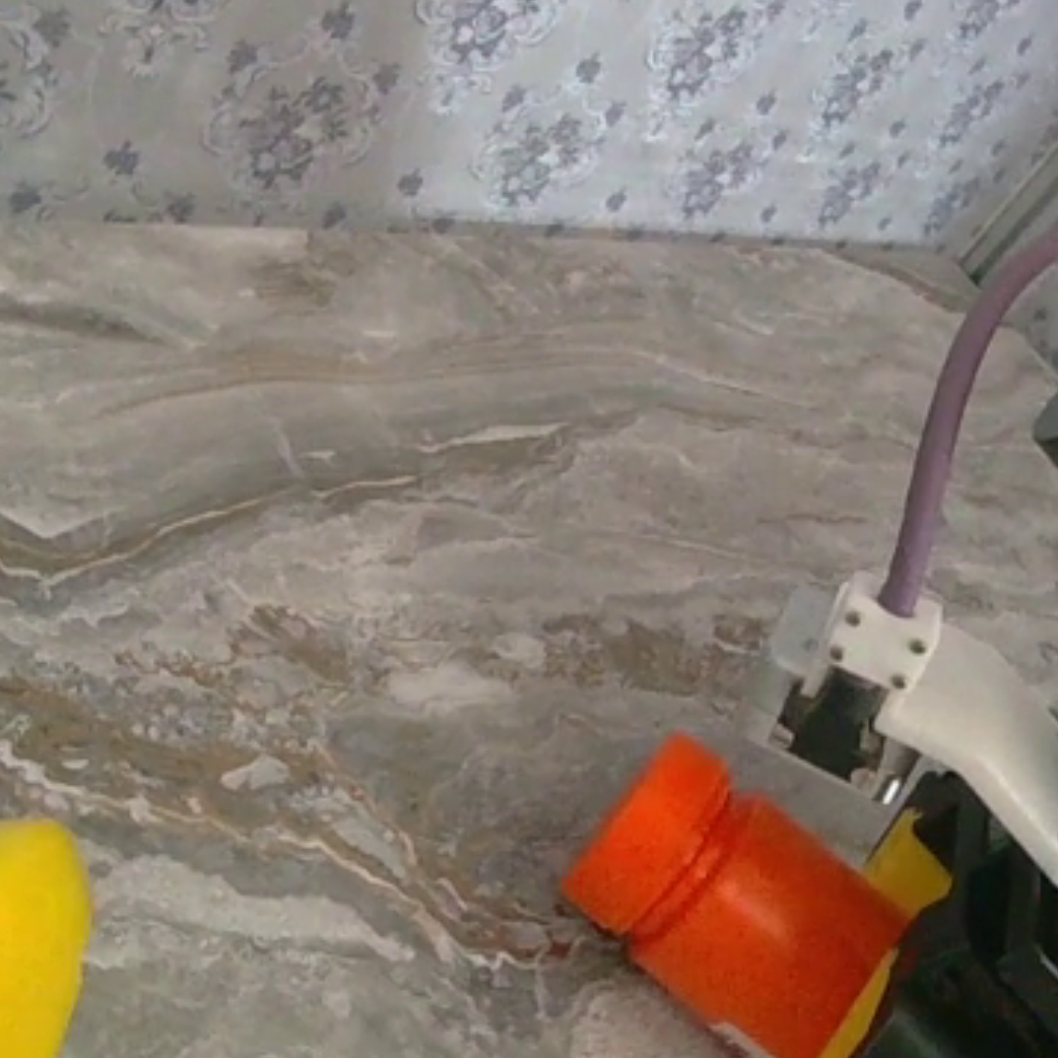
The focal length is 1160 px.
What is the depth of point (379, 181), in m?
0.464
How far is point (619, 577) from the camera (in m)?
0.403
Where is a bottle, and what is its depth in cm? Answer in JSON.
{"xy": [734, 899], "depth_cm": 27.8}
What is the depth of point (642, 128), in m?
0.526
